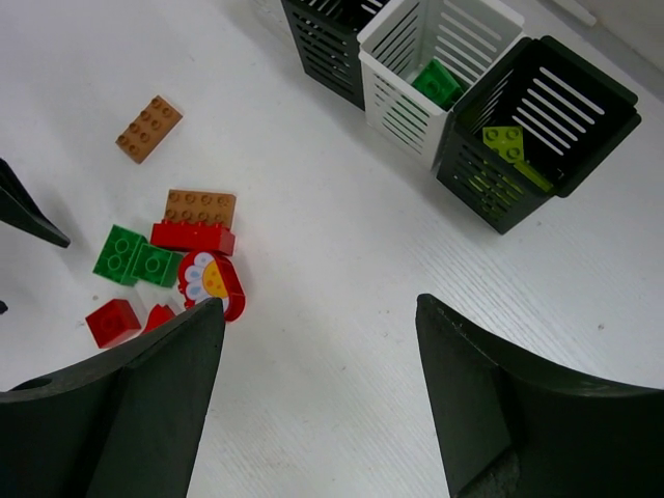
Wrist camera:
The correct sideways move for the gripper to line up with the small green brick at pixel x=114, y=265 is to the left.
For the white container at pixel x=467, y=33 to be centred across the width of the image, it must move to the left.
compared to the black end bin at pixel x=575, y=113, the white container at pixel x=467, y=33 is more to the left in this shot.
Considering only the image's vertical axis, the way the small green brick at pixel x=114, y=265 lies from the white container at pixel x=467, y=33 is down.
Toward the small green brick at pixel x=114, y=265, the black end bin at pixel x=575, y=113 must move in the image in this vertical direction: down.
